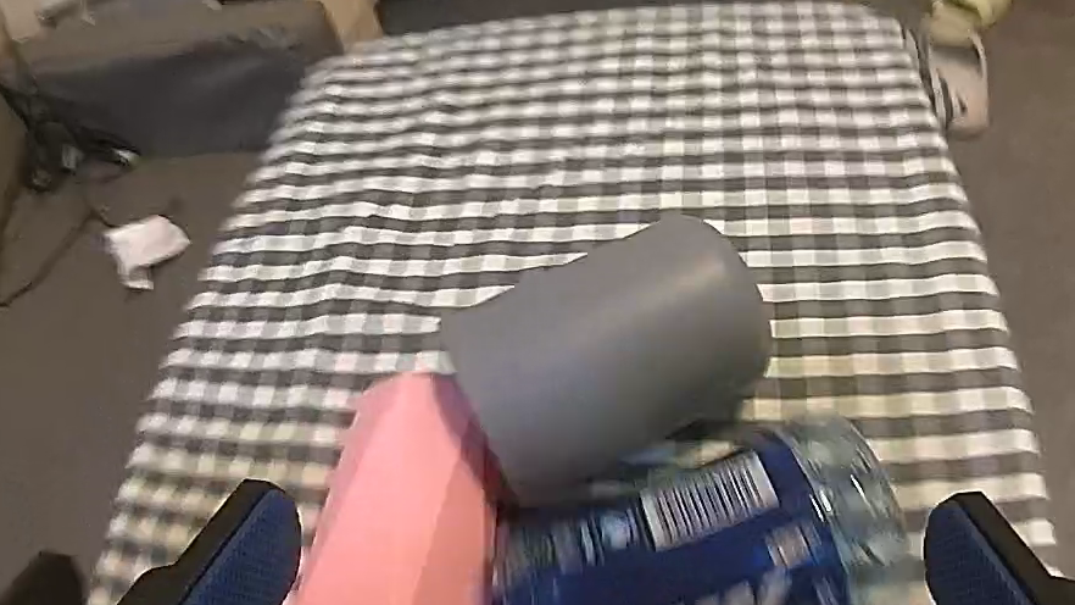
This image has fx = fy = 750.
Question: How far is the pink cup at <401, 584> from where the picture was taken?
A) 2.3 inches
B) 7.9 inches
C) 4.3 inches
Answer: B

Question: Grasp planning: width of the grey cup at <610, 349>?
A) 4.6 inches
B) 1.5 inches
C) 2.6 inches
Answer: C

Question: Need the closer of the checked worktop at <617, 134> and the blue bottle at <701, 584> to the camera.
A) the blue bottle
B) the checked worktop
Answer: A

